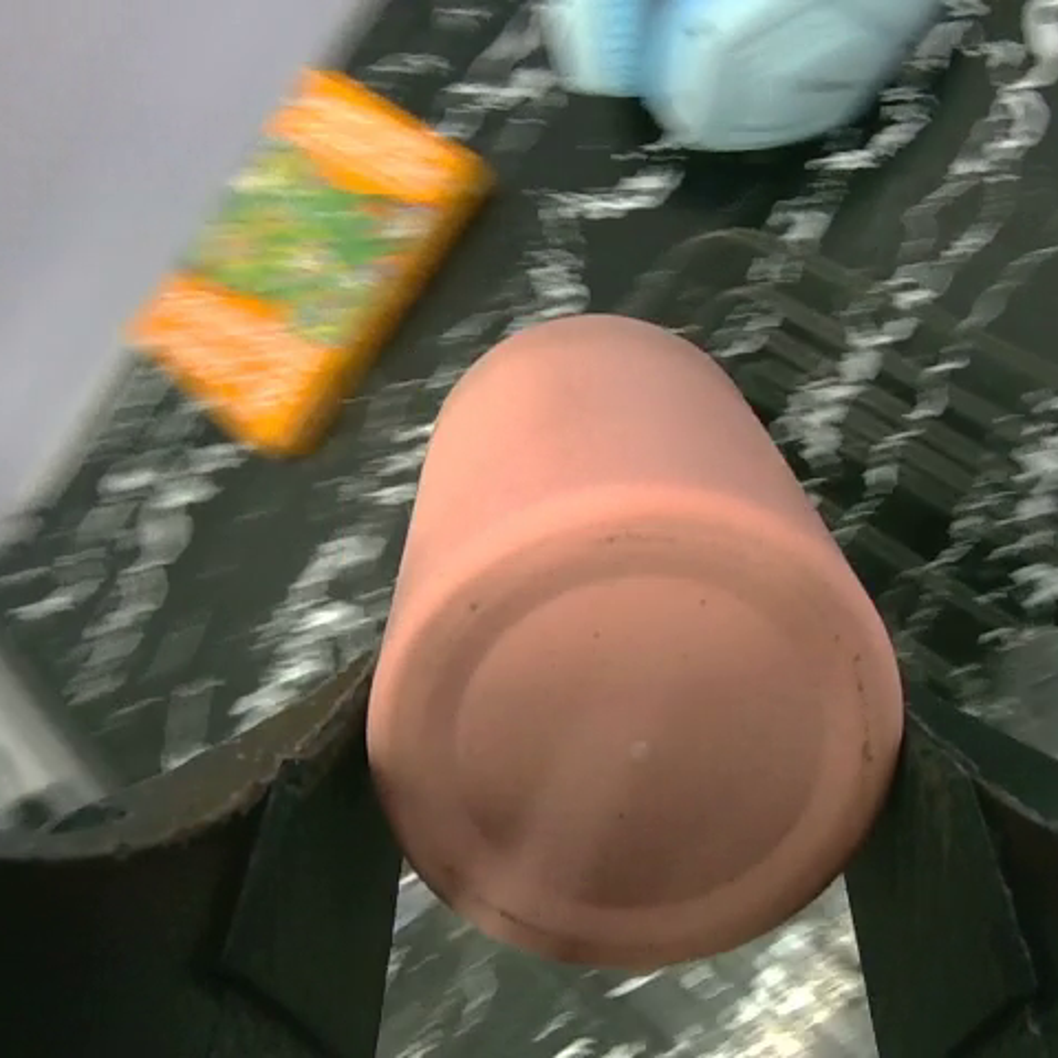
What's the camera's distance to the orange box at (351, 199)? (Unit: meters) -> About 0.487 meters.
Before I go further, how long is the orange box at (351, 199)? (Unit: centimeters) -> About 20.2 centimeters.
